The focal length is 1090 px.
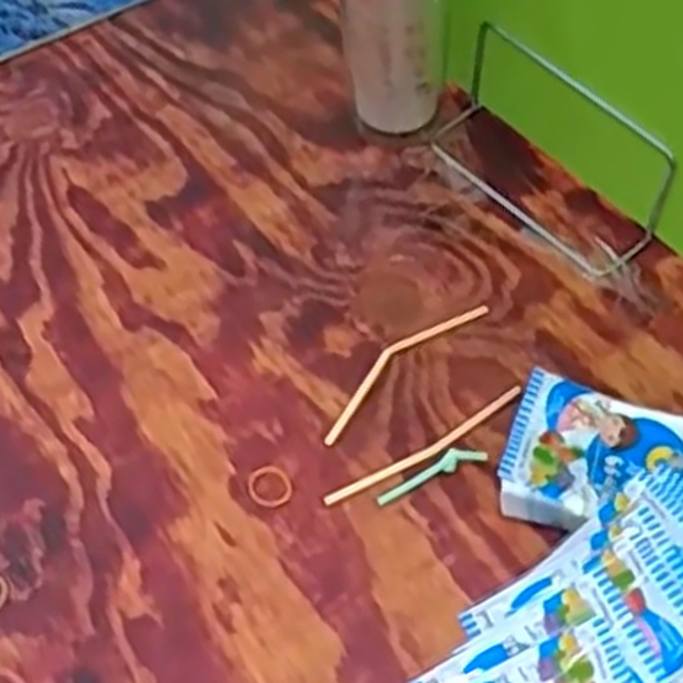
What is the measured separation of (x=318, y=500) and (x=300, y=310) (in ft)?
0.387

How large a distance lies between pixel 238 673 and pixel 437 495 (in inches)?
5.15

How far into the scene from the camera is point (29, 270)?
0.634m

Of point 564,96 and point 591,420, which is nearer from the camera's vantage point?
point 591,420

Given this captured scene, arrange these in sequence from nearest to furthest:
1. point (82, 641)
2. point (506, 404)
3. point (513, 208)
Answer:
point (82, 641) → point (506, 404) → point (513, 208)

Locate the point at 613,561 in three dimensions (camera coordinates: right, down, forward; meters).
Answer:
(0.124, 0.100, 0.489)

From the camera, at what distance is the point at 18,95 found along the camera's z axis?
0.710m

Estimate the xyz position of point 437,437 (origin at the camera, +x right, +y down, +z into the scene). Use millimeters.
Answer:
(50, 50, 569)

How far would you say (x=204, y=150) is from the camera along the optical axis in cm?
68.5

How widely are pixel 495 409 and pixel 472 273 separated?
92 mm

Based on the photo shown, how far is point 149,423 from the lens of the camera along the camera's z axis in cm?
58.0

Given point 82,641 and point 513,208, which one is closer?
point 82,641

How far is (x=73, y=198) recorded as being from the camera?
26.21 inches

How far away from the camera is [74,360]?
606 millimetres

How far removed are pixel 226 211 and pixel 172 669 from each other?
27.1cm

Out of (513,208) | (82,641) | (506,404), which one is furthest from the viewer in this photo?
(513,208)

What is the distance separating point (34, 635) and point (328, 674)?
13.8cm

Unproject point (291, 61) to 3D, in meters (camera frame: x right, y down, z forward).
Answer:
(-0.032, -0.186, 0.733)

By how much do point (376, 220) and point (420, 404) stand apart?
0.128 meters

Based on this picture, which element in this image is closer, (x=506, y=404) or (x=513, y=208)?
(x=506, y=404)

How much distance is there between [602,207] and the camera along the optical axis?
26.13 inches

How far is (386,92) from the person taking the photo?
2.138 ft

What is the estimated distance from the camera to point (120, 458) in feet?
1.873
